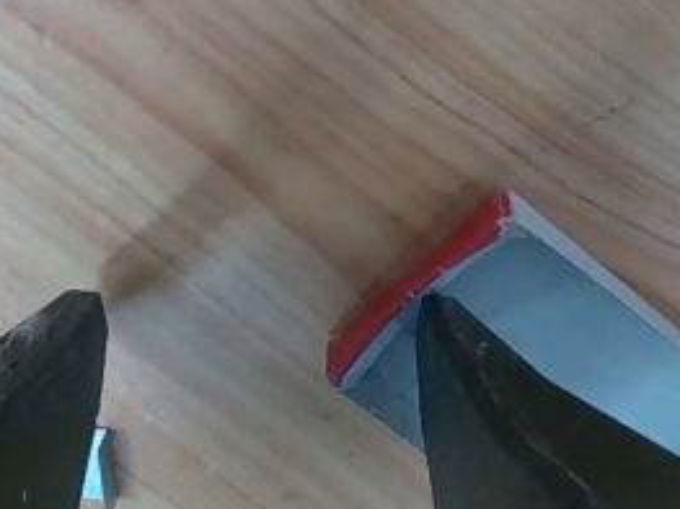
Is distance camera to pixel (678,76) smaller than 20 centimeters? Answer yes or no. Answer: yes
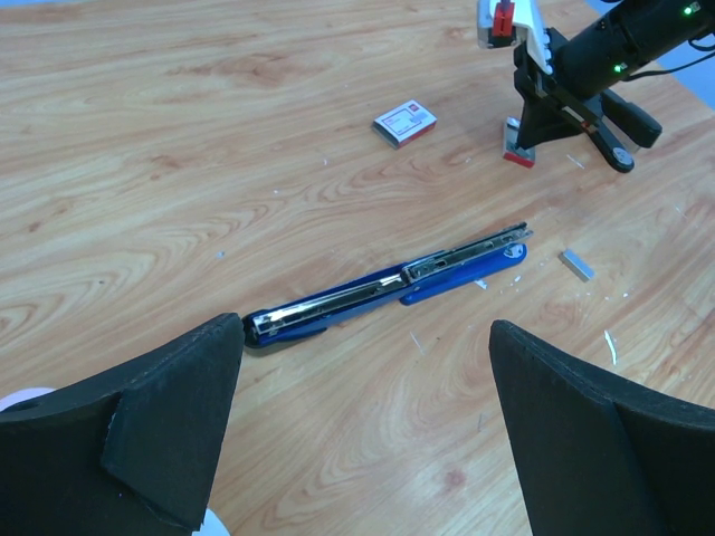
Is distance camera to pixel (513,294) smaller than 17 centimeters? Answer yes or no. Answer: no
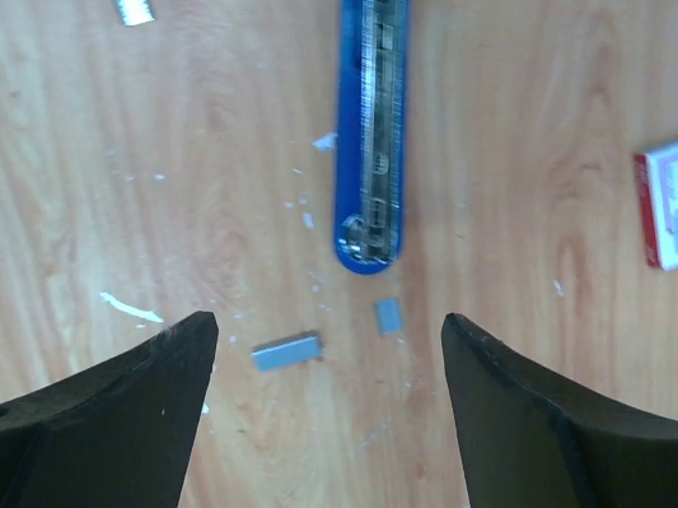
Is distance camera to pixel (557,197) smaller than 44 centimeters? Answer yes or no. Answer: yes
